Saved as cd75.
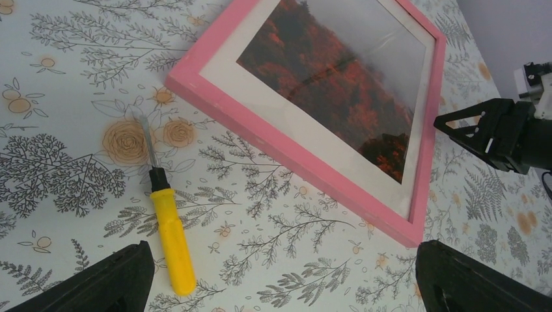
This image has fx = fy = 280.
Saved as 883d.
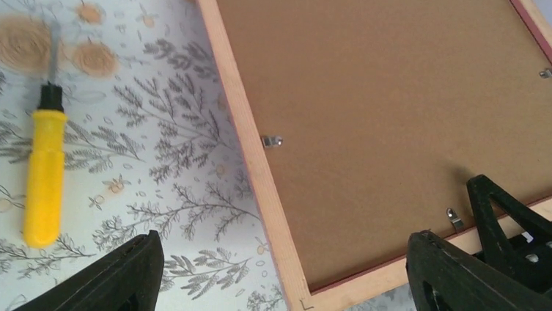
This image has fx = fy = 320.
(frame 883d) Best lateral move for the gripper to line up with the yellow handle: left.
